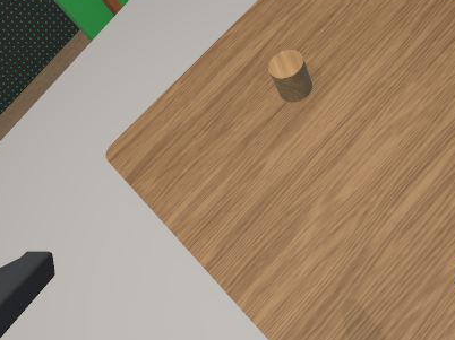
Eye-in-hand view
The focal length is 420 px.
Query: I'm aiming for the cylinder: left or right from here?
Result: Right, judging by the image.
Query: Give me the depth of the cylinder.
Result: 327 millimeters.
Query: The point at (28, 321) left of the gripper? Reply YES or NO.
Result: YES
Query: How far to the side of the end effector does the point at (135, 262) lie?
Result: That's 96 millimeters to the left.
